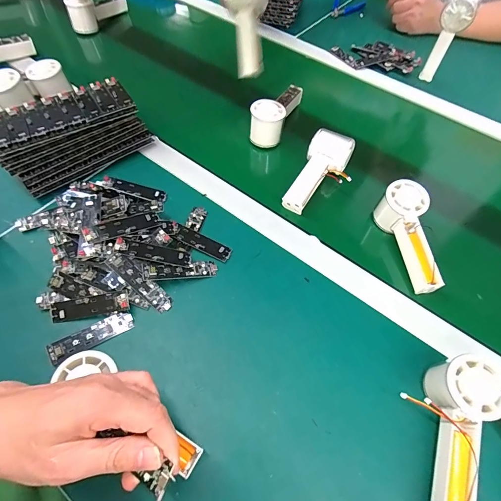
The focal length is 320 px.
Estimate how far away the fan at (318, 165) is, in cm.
50.0
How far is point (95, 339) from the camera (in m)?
0.36
